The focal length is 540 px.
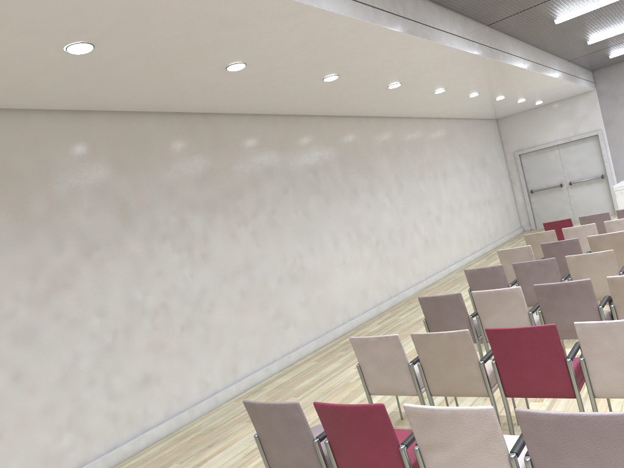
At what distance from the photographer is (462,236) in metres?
12.9

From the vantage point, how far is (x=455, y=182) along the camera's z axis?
515 inches

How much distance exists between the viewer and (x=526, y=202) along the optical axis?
639 inches

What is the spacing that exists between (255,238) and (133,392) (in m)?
2.60

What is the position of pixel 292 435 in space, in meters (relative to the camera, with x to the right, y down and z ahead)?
(-0.11, 1.15, 3.10)

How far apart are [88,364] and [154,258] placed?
1.32m

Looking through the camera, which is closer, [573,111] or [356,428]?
[356,428]

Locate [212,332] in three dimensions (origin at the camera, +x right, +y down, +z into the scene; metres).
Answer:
(-1.19, 1.17, 6.47)

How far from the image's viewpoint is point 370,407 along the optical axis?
2704 millimetres

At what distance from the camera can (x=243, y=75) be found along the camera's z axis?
18.6ft

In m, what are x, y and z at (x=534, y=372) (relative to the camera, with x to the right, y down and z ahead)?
(1.43, 0.88, 3.47)

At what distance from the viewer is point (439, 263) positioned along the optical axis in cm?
1161

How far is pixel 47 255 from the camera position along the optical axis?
16.7ft

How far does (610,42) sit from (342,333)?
28.1 feet

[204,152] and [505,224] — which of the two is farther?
[505,224]

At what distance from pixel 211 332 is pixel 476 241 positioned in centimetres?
886

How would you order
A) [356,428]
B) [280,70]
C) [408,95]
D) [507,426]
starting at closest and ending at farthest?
1. [356,428]
2. [507,426]
3. [280,70]
4. [408,95]

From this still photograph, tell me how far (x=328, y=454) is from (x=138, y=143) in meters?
4.26

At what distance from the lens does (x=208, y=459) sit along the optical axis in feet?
15.7

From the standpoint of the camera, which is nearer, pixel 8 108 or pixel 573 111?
pixel 8 108

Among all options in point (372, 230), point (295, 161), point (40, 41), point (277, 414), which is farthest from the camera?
point (372, 230)

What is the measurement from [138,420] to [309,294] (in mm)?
3205

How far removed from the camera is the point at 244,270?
7.05 m
